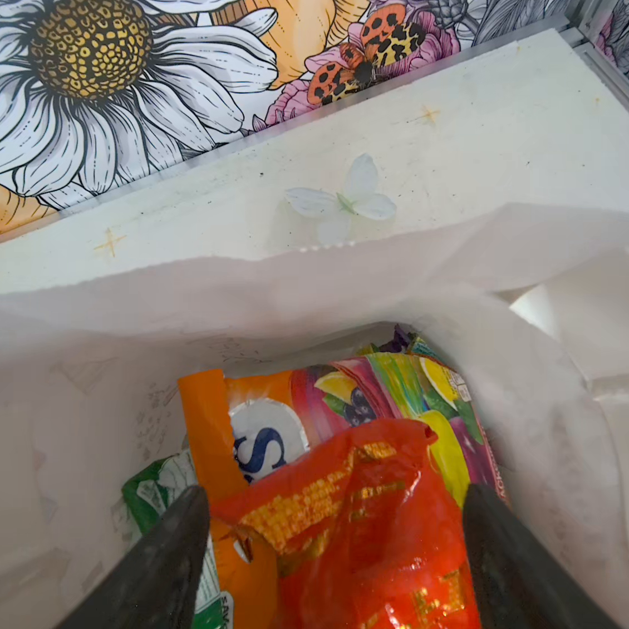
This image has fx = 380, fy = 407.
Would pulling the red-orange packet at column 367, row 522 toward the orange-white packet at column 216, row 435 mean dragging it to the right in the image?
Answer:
No.
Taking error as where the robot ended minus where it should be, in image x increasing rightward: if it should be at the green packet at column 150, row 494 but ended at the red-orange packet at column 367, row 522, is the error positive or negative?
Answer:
Positive.
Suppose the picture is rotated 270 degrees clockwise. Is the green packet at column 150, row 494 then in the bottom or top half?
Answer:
Bottom.
